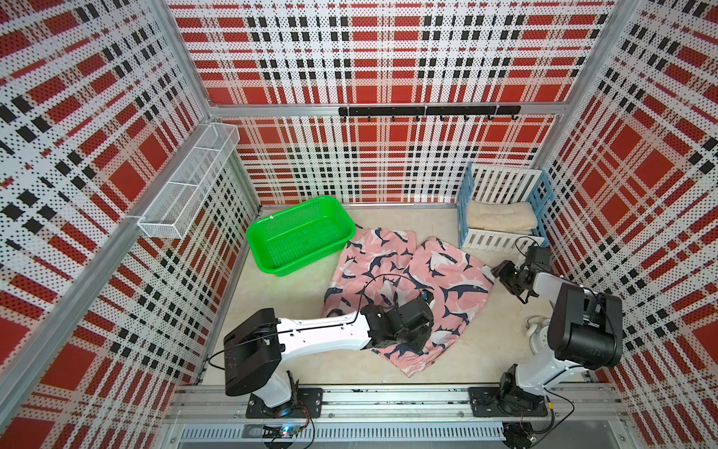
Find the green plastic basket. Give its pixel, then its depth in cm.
(289, 241), 111.0 cm
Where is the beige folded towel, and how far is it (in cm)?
(489, 217), 110.0 cm
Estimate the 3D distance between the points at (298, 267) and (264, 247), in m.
0.20
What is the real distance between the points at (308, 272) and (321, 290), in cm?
9.1
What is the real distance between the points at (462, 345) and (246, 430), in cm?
65.2
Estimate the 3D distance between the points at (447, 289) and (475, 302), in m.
0.10
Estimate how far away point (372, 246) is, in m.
1.10
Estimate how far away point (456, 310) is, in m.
0.92
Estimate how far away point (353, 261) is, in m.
1.02
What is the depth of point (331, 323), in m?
0.51
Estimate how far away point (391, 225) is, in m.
1.16
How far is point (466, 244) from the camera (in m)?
1.07
